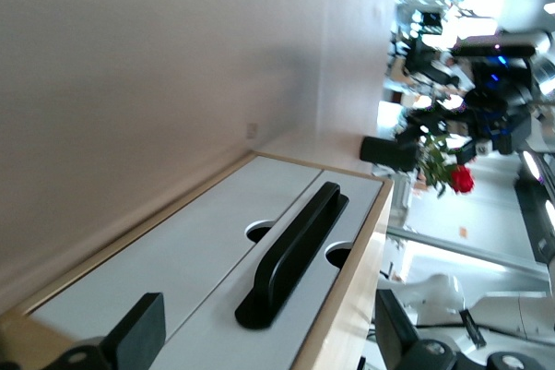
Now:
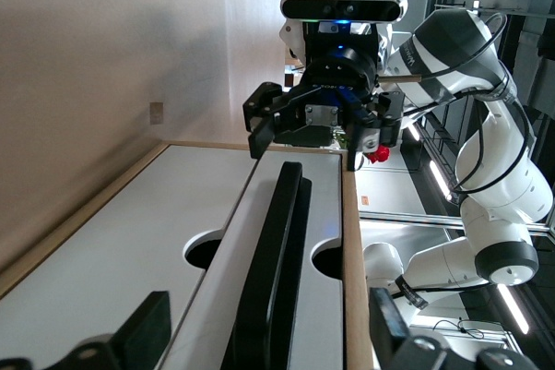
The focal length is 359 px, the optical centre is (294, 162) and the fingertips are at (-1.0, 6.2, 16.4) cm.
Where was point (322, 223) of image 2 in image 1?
[344, 230]
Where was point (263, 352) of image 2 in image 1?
[268, 290]
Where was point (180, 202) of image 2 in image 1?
[252, 198]
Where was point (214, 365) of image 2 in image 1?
[244, 293]
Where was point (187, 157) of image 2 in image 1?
[267, 166]
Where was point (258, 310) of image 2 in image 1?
[271, 266]
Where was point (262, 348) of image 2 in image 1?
[267, 287]
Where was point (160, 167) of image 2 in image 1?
[246, 171]
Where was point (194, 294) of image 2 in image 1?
[244, 255]
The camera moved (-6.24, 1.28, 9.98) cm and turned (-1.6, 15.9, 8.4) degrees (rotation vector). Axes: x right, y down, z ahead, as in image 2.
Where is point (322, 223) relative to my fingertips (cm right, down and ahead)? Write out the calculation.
In image 1: (344, 230)
Lens distortion: small
With the camera's turn undone = (344, 230) rotated by (1.6, -15.9, -8.4) degrees = (253, 219)
Shift in x = 253 - 322 = -69 px
Pixels from centre = 253 - 294 = -41 px
Depth = (focal length * move right - pixels from centre * move ahead) / shift = (359 * (-6.24) - (-41) * 9.98) / (-69) = (-2240.16 - (-409.18)) / (-69) = -1830.98 / (-69) = 26.5 cm
Right of the camera = (x - centre x) * depth / focal length = (322 - 294) * 26.5 / 359 = 2.1 cm
Down from the camera = (y - centre y) * depth / focal length = (223 - 162) * 26.5 / 359 = 4.5 cm
Offset = (right, down, depth) - fingertips = (2.1, 4.5, 26.5) - (-1.0, 6.2, 16.4) = (3.1, -1.7, 10.1) cm
Between the fingers? no
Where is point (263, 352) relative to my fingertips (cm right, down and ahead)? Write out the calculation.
In image 1: (268, 290)
Lens distortion: small
With the camera's turn undone = (268, 290) rotated by (1.6, -15.9, -8.4) degrees = (184, 295)
Shift in x = 184 - 263 = -79 px
Pixels from centre = 184 - 294 = -110 px
Depth = (focal length * move right - pixels from centre * move ahead) / shift = (359 * (-6.24) - (-110) * 9.98) / (-79) = (-2240.16 - (-1097.8)) / (-79) = -1142.36 / (-79) = 14.5 cm
Right of the camera = (x - centre x) * depth / focal length = (263 - 294) * 14.5 / 359 = -1.3 cm
Down from the camera = (y - centre y) * depth / focal length = (352 - 162) * 14.5 / 359 = 7.7 cm
Offset = (right, down, depth) - fingertips = (-1.3, 7.7, 14.5) - (-1.0, 6.2, 16.4) = (-0.3, 1.5, -1.9) cm
Between the fingers? maybe
